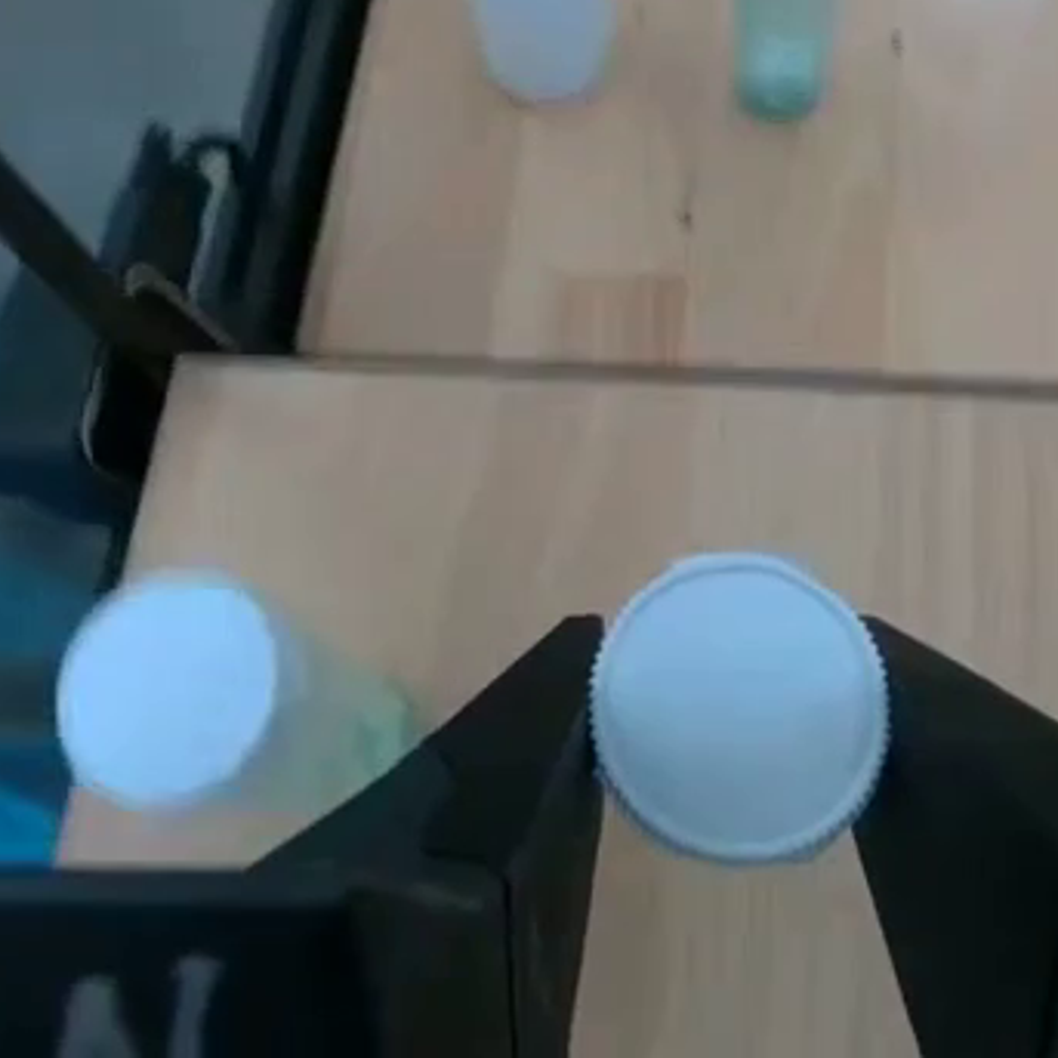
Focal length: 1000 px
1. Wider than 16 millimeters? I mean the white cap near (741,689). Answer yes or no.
yes
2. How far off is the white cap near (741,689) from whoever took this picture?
roughly 89 millimeters
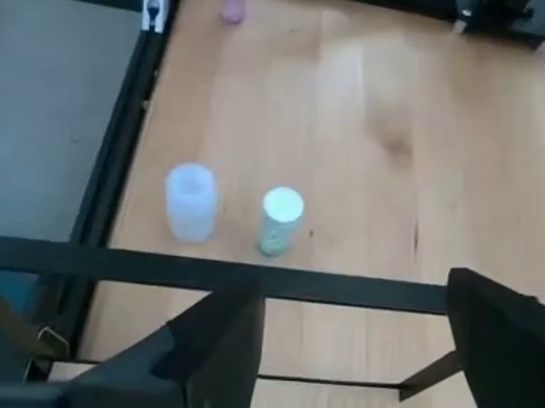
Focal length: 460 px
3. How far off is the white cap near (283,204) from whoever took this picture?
roughly 304 millimeters
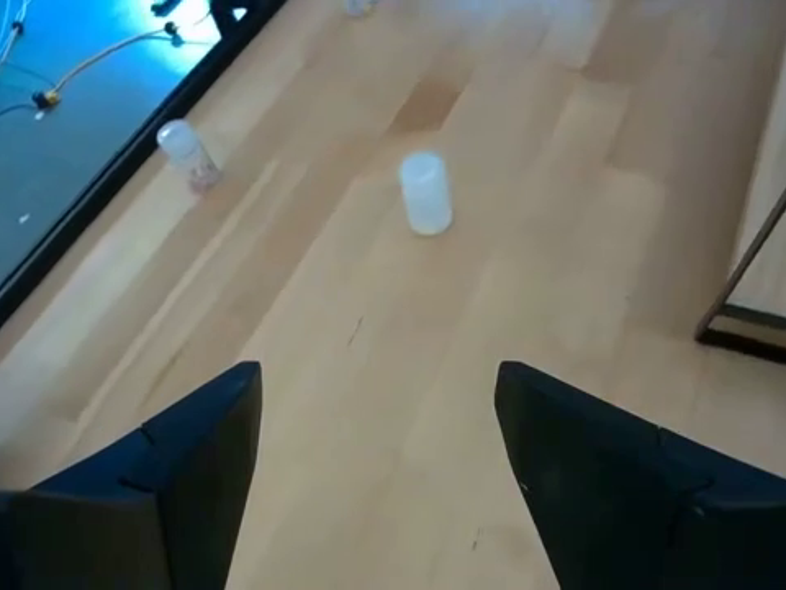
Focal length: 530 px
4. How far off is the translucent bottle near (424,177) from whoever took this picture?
roughly 370 millimeters
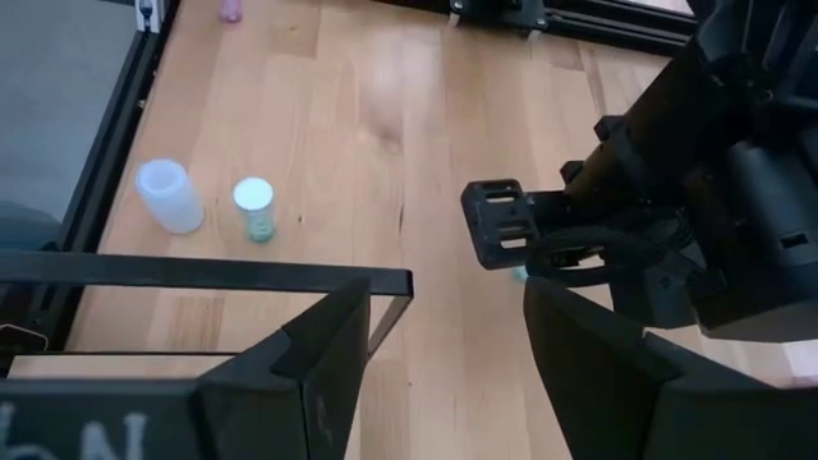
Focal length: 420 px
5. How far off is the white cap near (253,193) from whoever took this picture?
roughly 290 millimeters
